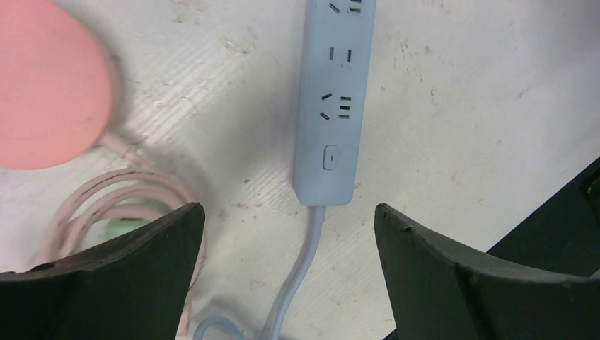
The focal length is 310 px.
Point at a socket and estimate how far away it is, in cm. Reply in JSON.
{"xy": [340, 19], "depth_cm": 20.0}
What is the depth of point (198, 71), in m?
0.22
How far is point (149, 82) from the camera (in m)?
0.21
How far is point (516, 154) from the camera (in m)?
0.29
